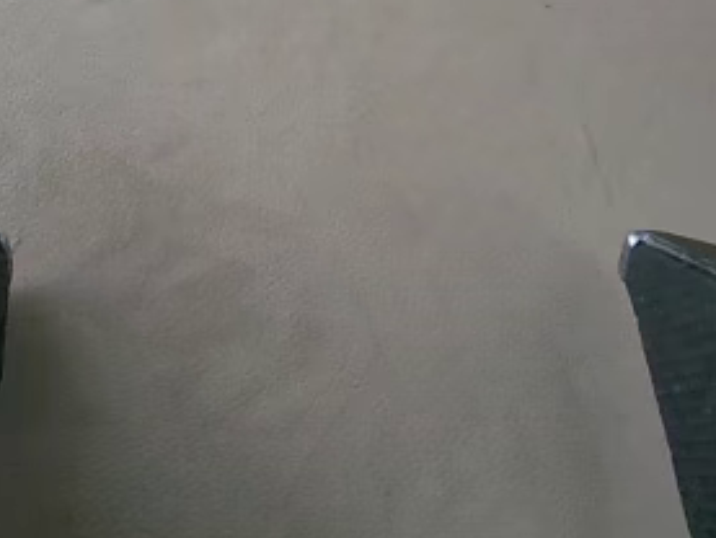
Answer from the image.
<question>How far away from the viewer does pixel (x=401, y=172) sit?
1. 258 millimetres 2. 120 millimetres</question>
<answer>2.</answer>
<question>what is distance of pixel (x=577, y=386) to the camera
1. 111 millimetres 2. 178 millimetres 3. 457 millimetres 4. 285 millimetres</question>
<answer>1.</answer>
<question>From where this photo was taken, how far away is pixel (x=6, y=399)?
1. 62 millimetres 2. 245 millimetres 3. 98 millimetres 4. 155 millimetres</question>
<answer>3.</answer>
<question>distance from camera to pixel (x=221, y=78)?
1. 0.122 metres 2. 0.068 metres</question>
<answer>1.</answer>
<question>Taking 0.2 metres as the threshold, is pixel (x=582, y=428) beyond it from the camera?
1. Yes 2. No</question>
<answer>2.</answer>
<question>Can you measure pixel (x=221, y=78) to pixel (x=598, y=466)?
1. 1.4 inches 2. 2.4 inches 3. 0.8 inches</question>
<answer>2.</answer>
